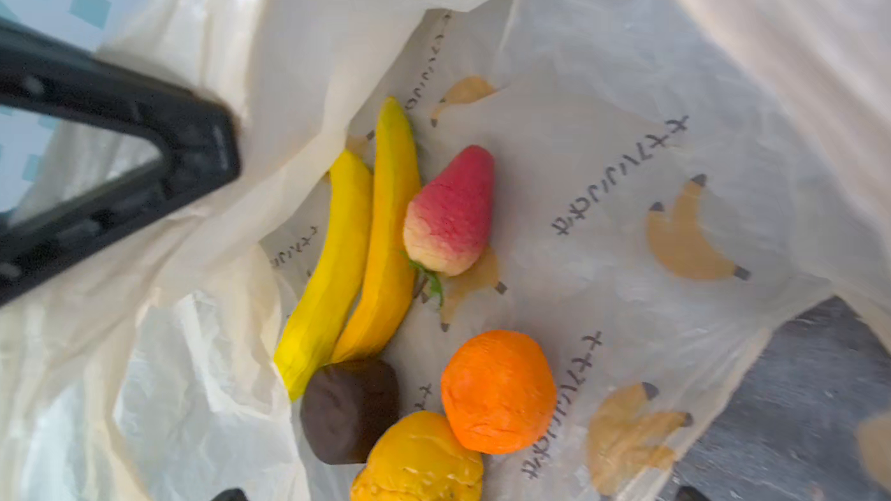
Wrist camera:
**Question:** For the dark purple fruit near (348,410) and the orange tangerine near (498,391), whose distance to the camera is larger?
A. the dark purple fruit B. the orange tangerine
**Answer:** A

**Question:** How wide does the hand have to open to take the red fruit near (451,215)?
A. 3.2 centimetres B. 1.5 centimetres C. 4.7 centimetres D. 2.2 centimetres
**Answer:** C

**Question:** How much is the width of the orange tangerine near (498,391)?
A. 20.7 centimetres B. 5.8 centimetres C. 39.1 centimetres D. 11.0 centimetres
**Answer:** B

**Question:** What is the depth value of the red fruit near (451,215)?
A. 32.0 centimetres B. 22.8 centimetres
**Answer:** B

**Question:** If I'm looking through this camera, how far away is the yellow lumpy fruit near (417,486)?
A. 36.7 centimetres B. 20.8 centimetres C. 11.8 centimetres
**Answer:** B

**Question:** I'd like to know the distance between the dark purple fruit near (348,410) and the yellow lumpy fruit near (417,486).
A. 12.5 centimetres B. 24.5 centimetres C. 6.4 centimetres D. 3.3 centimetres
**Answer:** C

